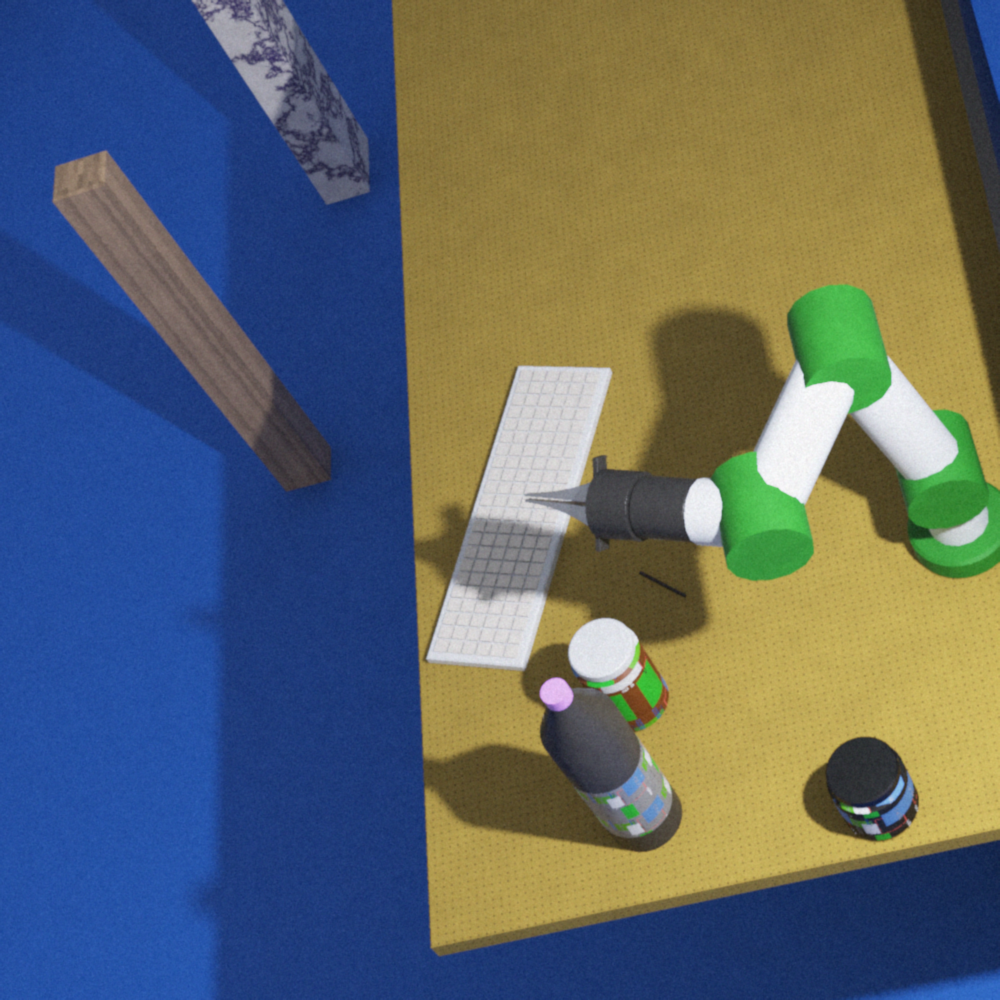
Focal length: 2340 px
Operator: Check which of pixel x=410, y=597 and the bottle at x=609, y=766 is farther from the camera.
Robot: pixel x=410, y=597
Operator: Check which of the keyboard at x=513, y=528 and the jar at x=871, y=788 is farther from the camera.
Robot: the keyboard
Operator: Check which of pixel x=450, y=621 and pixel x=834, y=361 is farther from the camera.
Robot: pixel x=450, y=621
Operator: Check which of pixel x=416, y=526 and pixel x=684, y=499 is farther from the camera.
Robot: pixel x=416, y=526
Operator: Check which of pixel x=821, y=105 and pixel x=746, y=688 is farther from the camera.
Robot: pixel x=821, y=105
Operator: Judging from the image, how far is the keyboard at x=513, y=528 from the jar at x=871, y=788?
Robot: 2 feet
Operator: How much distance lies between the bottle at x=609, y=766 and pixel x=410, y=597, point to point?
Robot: 5 feet
